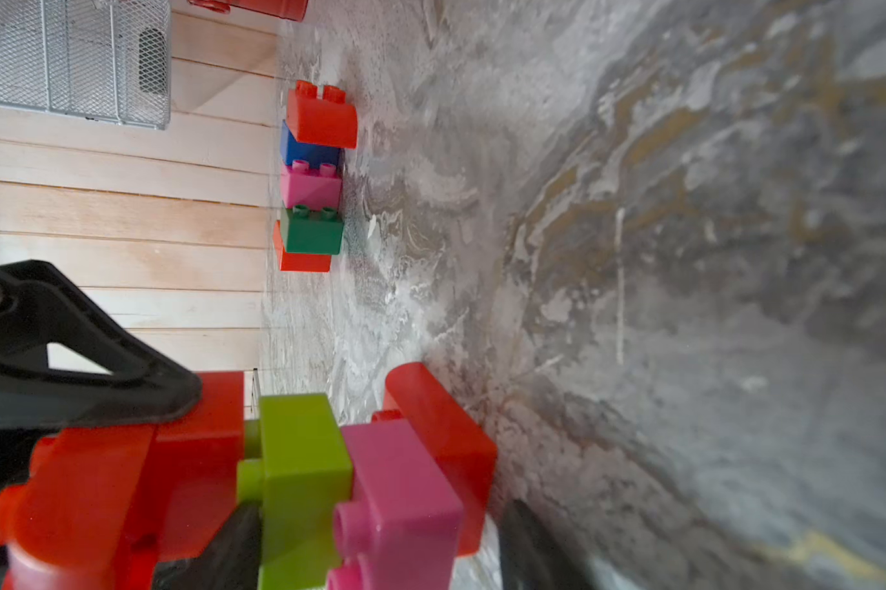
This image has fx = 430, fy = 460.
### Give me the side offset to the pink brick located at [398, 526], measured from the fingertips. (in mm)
2 millimetres to the right

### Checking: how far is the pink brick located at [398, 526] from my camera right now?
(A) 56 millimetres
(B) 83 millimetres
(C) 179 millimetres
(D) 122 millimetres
B

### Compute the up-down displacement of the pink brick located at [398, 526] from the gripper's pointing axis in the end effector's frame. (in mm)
12 millimetres up

